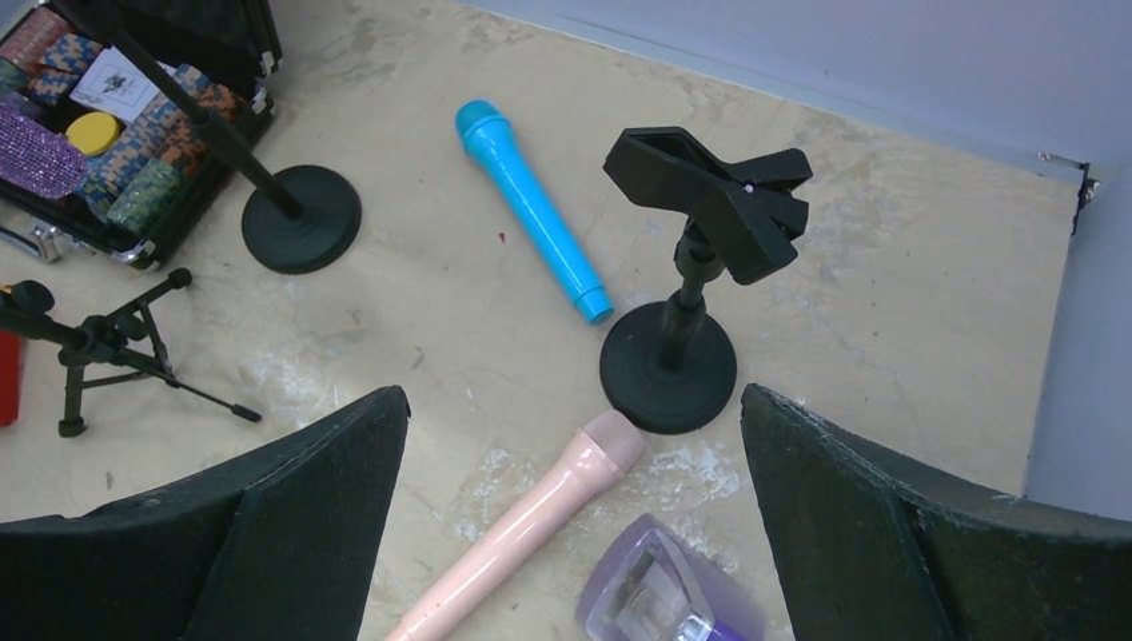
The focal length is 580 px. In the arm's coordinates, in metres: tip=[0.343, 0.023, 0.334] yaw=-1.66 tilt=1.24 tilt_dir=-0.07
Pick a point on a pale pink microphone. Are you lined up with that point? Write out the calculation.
Pale pink microphone: pixel (606, 446)
Where the gripper would land if lowered vertically: (599, 536)
Offset right in the picture ≈ 0.007 m
Offset up in the picture ≈ 0.056 m
Picture right, in the arm's axes = (cos(yaw), sin(yaw)) = (cos(-1.66), sin(-1.66)) = (-0.089, -0.996)
Picture up, in the arm's axes = (-sin(yaw), cos(yaw)) = (0.996, -0.089)
Move = offset right × picture right + offset up × picture up = 0.007 × (-0.089, -0.996) + 0.056 × (0.996, -0.089) = (0.055, -0.012) m
Goal = tip + move = (0.343, 0.023) + (0.055, -0.012) = (0.398, 0.011) m
Distance to move = √(0.055² + (-0.012)²) = 0.056 m
Lined up (within 0.02 m)? 0.056 ≥ 0.02, so no
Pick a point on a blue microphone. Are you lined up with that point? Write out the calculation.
Blue microphone: pixel (481, 123)
Where the gripper would land if lowered vertically: (599, 536)
Offset right in the picture ≈ -0.097 m
Offset up in the picture ≈ 0.339 m
Picture right, in the arm's axes = (cos(yaw), sin(yaw)) = (cos(-1.66), sin(-1.66)) = (-0.089, -0.996)
Picture up, in the arm's axes = (-sin(yaw), cos(yaw)) = (0.996, -0.089)
Move = offset right × picture right + offset up × picture up = -0.097 × (-0.089, -0.996) + 0.339 × (0.996, -0.089) = (0.346, 0.066) m
Goal = tip + move = (0.343, 0.023) + (0.346, 0.066) = (0.689, 0.089) m
Distance to move = √(0.346² + 0.066²) = 0.352 m
Lined up (within 0.02 m)? 0.352 ≥ 0.02, so no
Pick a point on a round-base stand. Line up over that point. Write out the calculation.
Round-base stand: pixel (670, 399)
Where the gripper would land if lowered vertically: (599, 536)
Offset right in the picture ≈ 0.057 m
Offset up in the picture ≈ 0.099 m
Picture right, in the arm's axes = (cos(yaw), sin(yaw)) = (cos(-1.66), sin(-1.66)) = (-0.089, -0.996)
Picture up, in the arm's axes = (-sin(yaw), cos(yaw)) = (0.996, -0.089)
Move = offset right × picture right + offset up × picture up = 0.057 × (-0.089, -0.996) + 0.099 × (0.996, -0.089) = (0.094, -0.066) m
Goal = tip + move = (0.343, 0.023) + (0.094, -0.066) = (0.437, -0.043) m
Distance to move = √(0.094² + (-0.066)²) = 0.115 m
Lined up already (within 0.02 m)? 0.115 ≥ 0.02, so no
